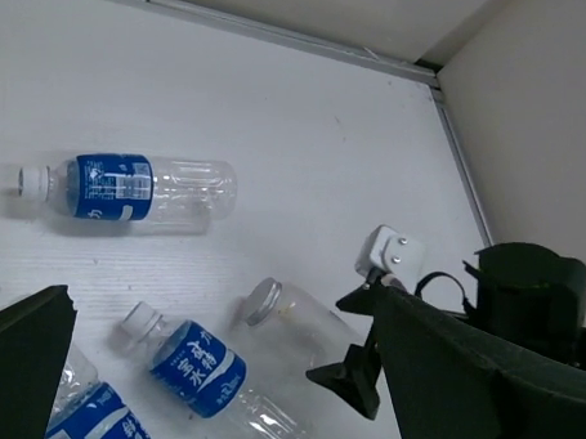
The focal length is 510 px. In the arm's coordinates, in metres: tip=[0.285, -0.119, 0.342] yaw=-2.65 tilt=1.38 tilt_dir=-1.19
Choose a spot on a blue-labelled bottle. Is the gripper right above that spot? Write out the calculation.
Blue-labelled bottle: at (187, 358)
Going straight down, the gripper lands at: (34, 418)
Offset right in the picture ≈ 0.108 m
Offset up in the picture ≈ 0.049 m
Picture right, in the arm's axes = (cos(yaw), sin(yaw)) = (cos(-2.65), sin(-2.65)) = (-0.882, -0.472)
Picture up, in the arm's axes = (-sin(yaw), cos(yaw)) = (0.472, -0.882)
Move = offset right · picture right + offset up · picture up = 0.108 · (-0.882, -0.472) + 0.049 · (0.472, -0.882) = (-0.072, -0.094) m
Target = tip + move = (0.285, -0.119) + (-0.072, -0.094) = (0.213, -0.213) m
Length of the move = √((-0.072)² + (-0.094)²) = 0.118 m
Lined up (within 0.02 m)? 0.118 ≥ 0.02, so no
